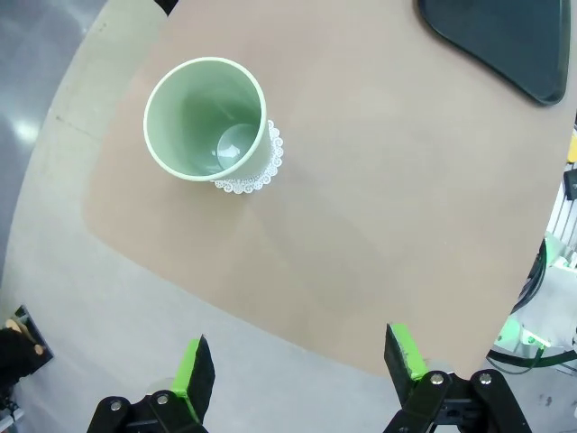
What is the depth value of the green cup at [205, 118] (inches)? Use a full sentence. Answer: Measured from the camera, the green cup at [205, 118] is 11.7 inches away.
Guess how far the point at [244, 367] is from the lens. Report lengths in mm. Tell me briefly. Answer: The depth of the point at [244, 367] is 1258 millimeters.
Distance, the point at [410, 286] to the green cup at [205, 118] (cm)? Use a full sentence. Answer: The vector from the point at [410, 286] to the green cup at [205, 118] has a length of 29.6 centimeters.
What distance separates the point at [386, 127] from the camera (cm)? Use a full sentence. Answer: From the viewpoint of this photo, the point at [386, 127] is 35.8 centimeters away.
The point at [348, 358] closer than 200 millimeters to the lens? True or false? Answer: False.
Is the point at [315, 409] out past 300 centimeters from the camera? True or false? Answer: False.
